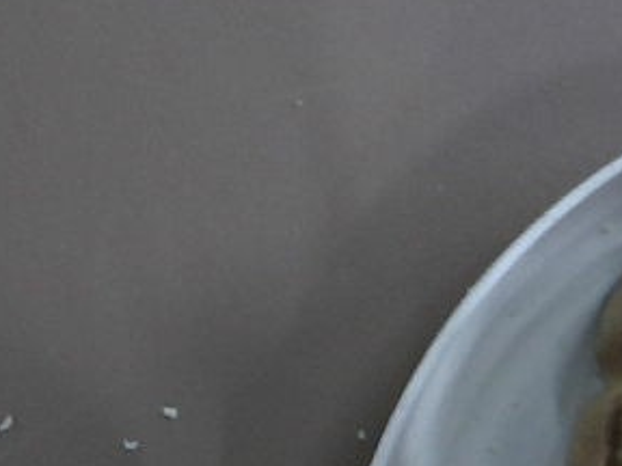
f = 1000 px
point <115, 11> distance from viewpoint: 18 centimetres
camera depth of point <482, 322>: 17 centimetres
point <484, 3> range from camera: 19 centimetres
